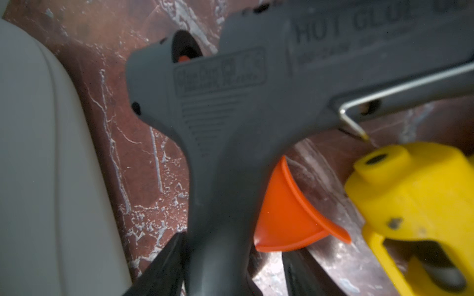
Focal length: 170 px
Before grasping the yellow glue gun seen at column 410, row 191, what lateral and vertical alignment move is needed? 5.7 centimeters right, 5.1 centimeters up
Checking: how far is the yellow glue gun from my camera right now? 5.4 centimeters
